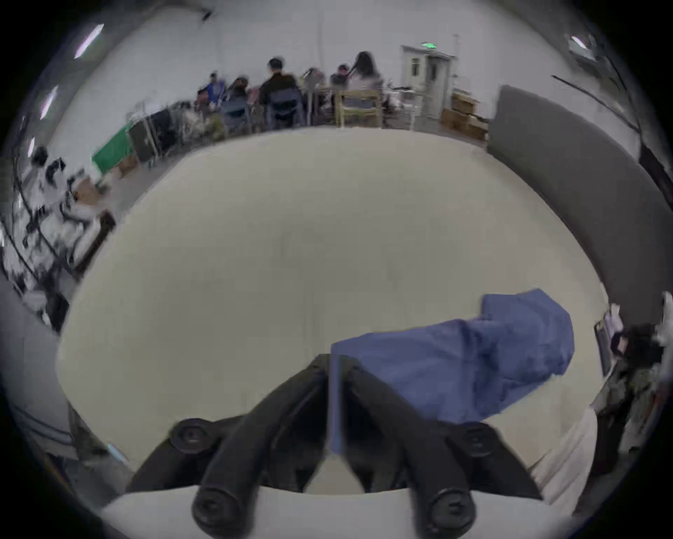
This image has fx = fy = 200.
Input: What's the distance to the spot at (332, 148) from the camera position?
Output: 70.9 cm
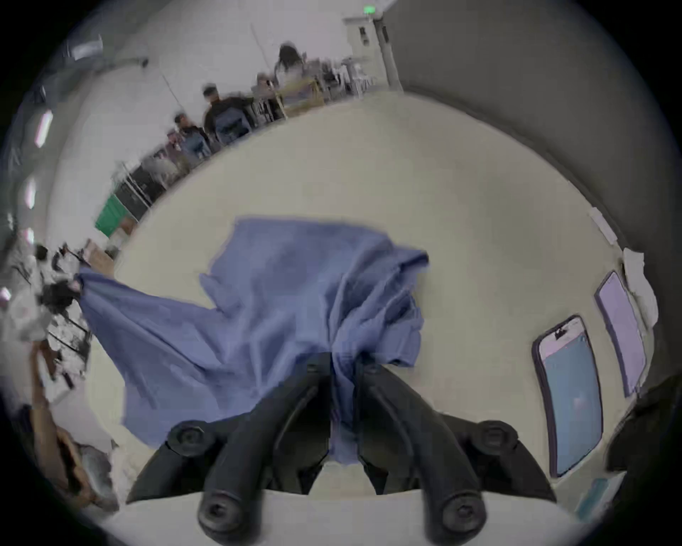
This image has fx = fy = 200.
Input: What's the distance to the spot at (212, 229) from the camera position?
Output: 41.2 cm
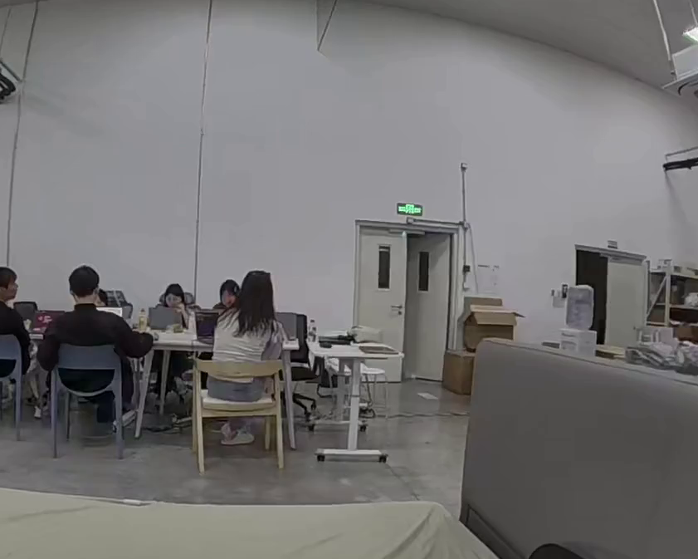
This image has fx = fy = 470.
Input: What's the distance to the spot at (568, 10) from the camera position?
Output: 615.0 cm
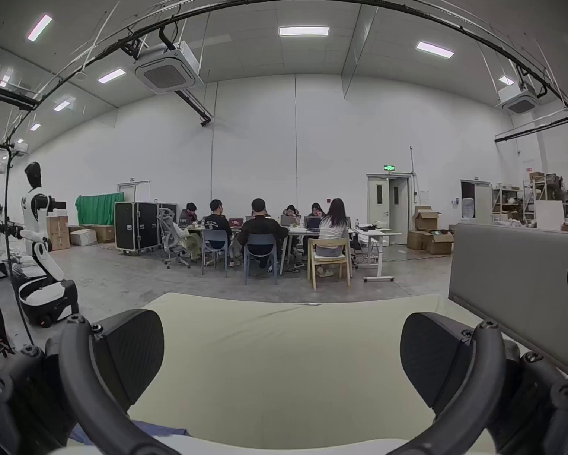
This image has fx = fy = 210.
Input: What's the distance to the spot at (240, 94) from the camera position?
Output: 577.1 cm
